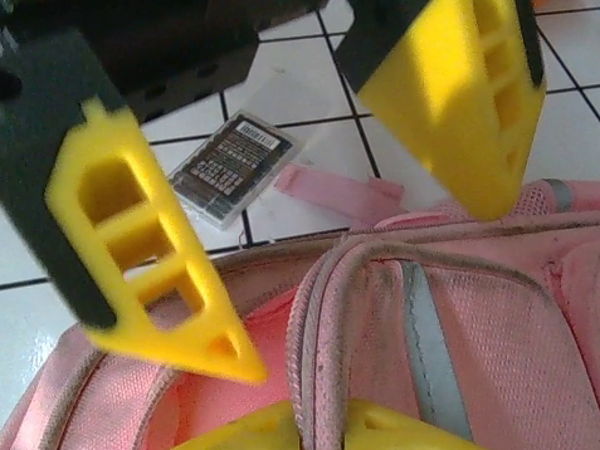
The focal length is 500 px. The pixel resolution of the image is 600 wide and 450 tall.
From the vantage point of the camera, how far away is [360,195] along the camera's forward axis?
353 mm

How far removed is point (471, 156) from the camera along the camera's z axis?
0.444 feet

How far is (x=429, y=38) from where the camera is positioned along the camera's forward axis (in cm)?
12.8

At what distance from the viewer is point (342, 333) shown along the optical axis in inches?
3.38

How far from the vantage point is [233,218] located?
338 mm

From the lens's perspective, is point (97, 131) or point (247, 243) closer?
point (97, 131)

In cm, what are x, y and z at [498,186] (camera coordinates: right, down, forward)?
(5.3, -1.0, 13.2)

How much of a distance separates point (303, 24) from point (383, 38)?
332 mm

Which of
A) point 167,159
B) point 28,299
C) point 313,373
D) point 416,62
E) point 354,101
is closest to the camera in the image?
point 313,373

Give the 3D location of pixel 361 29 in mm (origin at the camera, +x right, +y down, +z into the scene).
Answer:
(18, -58, 150)

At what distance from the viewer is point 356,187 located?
0.357 m

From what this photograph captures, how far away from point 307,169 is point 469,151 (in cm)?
23.3

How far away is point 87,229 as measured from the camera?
0.087 metres

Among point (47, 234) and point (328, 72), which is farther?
point (328, 72)

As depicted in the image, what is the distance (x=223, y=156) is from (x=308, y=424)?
307 mm

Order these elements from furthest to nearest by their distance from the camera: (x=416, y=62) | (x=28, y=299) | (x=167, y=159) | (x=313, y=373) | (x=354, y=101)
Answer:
(x=354, y=101)
(x=167, y=159)
(x=28, y=299)
(x=416, y=62)
(x=313, y=373)

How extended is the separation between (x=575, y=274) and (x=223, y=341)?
0.536 feet

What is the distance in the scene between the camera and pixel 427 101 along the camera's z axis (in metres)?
0.140

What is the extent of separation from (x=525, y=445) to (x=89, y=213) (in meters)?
0.133

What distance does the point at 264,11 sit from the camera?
0.436 ft

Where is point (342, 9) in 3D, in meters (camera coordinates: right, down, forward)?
(0.040, -0.200, 0.466)

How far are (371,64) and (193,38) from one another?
5.6 cm

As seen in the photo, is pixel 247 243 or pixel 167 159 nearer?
pixel 247 243
